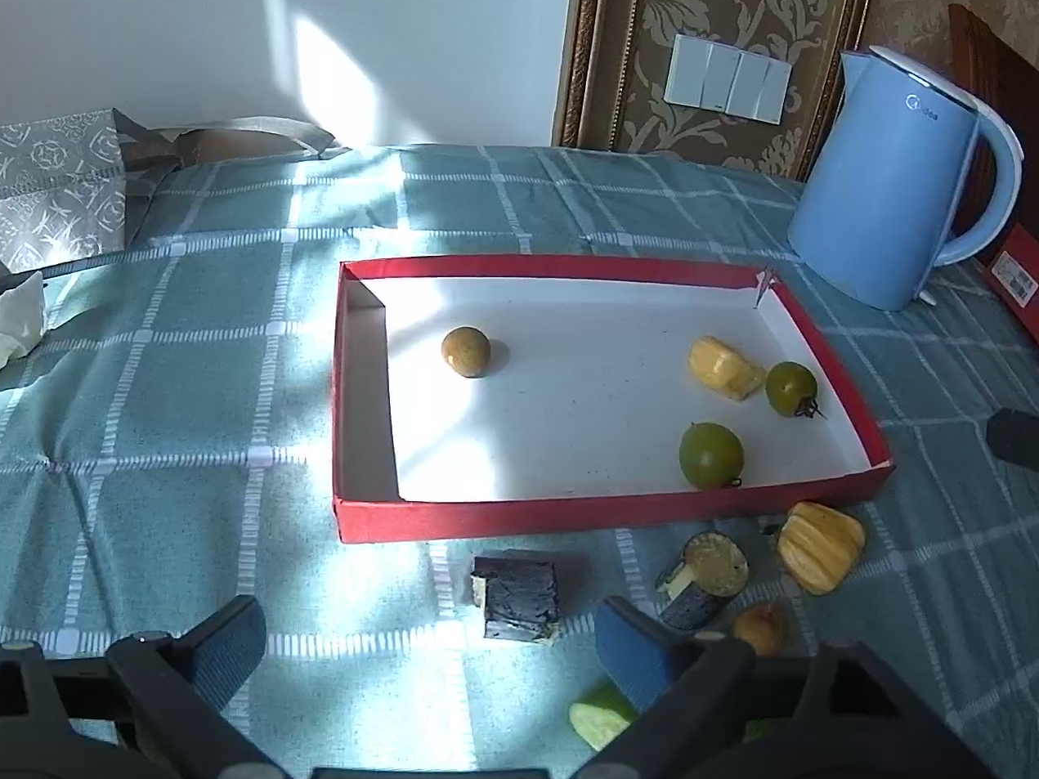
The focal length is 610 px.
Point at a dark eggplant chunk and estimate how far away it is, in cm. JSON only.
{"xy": [518, 608], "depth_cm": 23.2}
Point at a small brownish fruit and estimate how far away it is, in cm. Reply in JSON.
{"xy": [762, 626], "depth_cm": 23.3}
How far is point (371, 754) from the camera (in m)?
0.218
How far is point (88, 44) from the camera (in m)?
0.516
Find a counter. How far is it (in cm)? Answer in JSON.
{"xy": [149, 428], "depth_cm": 31.6}
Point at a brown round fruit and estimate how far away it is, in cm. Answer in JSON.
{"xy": [465, 351], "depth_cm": 33.1}
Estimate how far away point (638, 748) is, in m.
0.065
